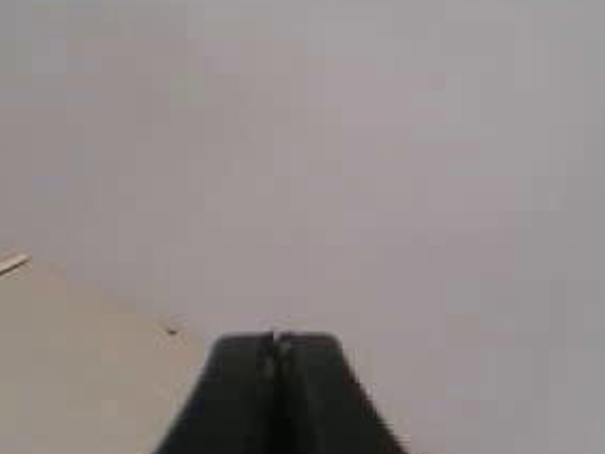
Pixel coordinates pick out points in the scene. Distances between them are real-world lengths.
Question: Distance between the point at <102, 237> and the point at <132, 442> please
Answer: 19.4 centimetres

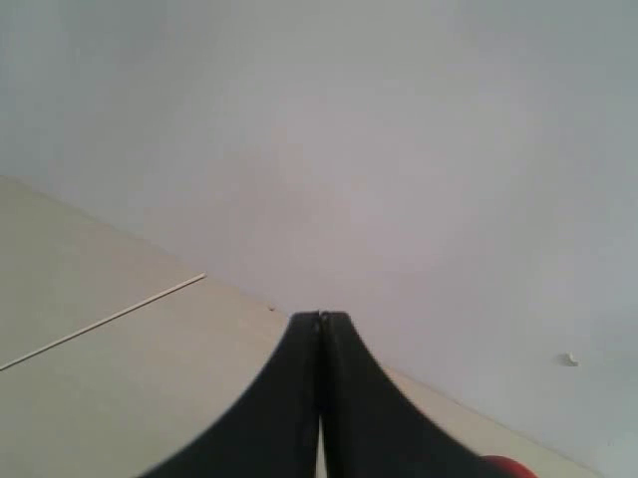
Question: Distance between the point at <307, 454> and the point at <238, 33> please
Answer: 68.2 centimetres

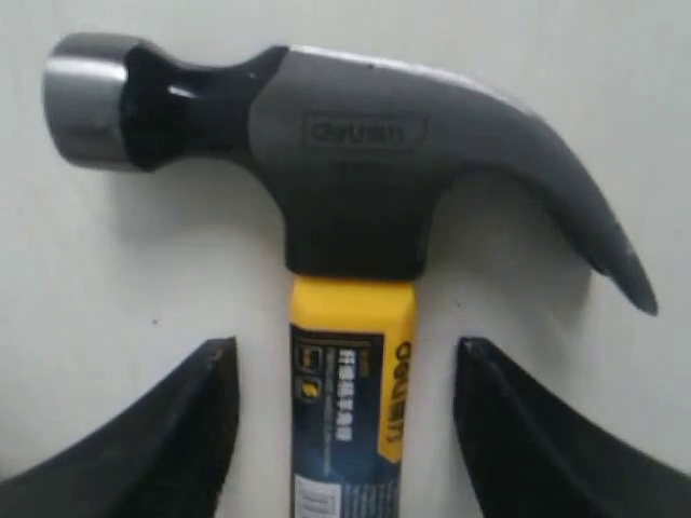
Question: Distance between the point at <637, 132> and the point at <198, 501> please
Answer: 11.2 centimetres

